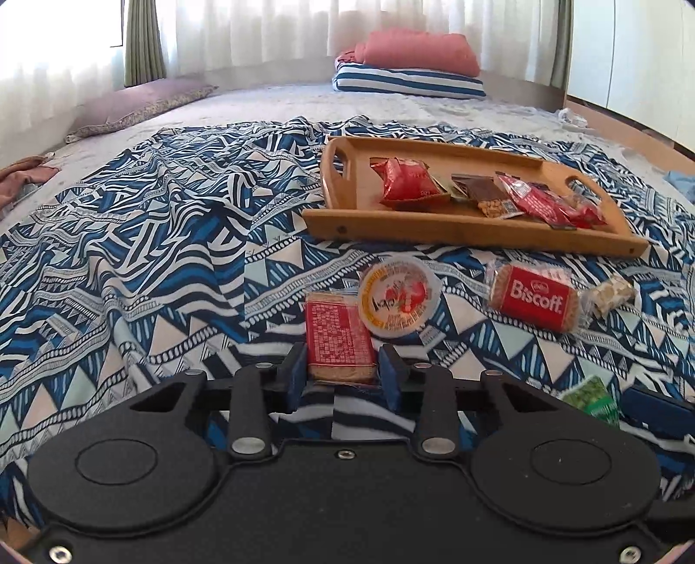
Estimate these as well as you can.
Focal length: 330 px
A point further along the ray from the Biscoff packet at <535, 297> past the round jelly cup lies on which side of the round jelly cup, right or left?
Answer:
left
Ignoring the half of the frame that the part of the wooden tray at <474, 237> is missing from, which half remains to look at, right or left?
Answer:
right
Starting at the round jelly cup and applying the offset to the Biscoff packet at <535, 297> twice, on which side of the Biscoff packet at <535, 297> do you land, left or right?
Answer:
right
